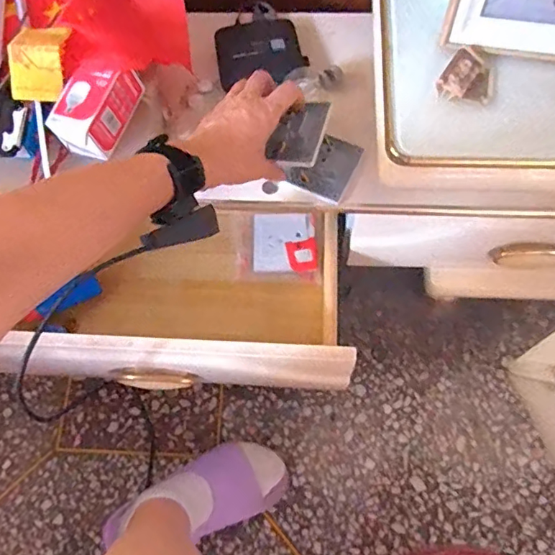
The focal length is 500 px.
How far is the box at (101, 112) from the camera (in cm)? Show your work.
Opposite edges: (116, 70), (71, 152)
Actual span ≈ 10.3 cm
Apparent span = √((116 - 71)² + (152 - 70)²) = 94 px
Distance from the camera = focal length · actual span / apparent span = 500 · 10.3 / 94 = 54.8 cm
